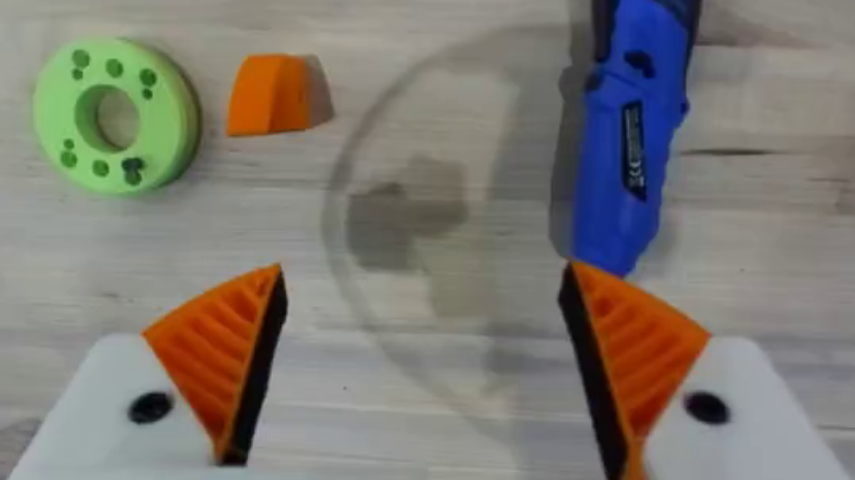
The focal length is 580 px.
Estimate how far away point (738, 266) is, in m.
0.35
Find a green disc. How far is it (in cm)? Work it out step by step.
Location: (97, 65)
Opposite edges: (34, 116), (197, 116)
Span in pixels = 197 - 34 = 163 px
Physical span: about 9.1 cm
Depth = focal length * physical span / span in pixels = 580 * 9.1 / 163 = 32.4 cm
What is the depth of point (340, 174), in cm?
35.1
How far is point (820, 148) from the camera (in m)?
0.33
